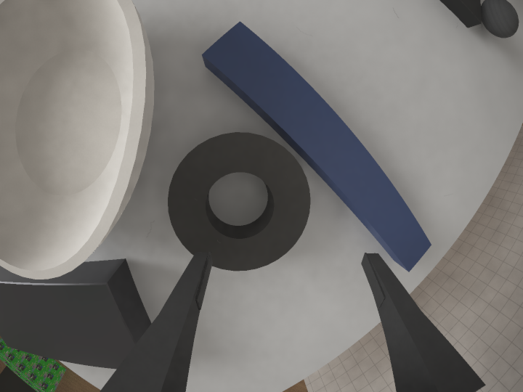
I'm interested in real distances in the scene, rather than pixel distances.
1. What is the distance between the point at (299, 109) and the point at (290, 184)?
35 millimetres
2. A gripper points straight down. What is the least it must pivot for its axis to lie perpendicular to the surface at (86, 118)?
0 deg
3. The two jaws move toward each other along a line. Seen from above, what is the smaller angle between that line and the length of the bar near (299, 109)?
43 deg
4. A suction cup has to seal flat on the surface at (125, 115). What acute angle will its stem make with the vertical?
39 deg
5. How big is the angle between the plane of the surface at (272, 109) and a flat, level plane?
0 deg
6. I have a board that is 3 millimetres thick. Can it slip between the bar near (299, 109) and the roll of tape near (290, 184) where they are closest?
Yes
